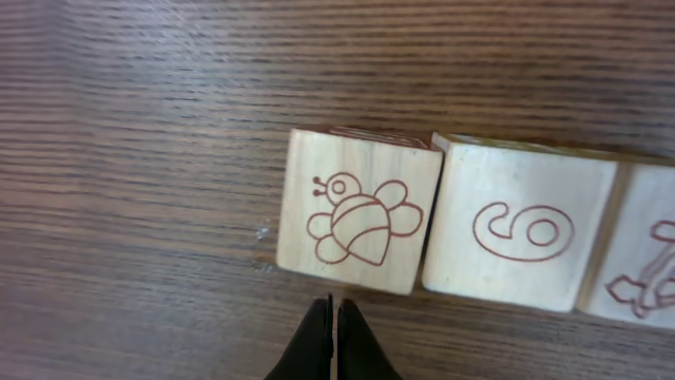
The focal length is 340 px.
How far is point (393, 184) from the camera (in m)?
0.066
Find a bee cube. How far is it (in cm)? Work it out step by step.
Location: (359, 211)
Endpoints: (283, 192), (428, 219)
Apparent span = √((428 - 283)² + (219 - 192)²) = 147 px
Physical span ≈ 3.0 cm
Depth = focal length · physical span / apparent span = 340 · 3.0 / 147 = 6.9 cm
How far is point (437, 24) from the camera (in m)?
0.085
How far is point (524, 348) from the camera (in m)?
0.101
